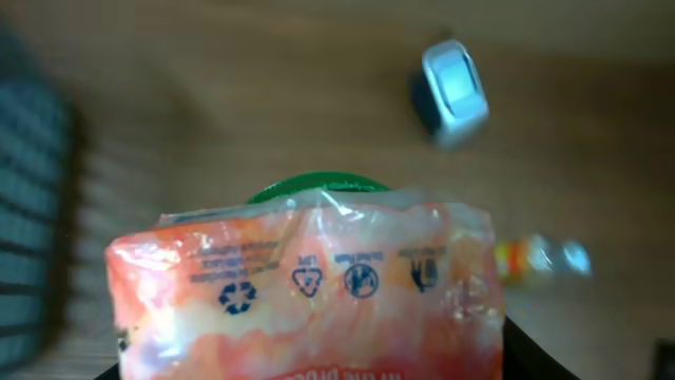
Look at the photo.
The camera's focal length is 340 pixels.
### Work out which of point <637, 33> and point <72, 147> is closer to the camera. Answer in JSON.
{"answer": "point <72, 147>"}

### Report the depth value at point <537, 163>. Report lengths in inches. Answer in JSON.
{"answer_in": 23.7}

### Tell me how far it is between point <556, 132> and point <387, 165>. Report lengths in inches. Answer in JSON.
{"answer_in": 13.8}

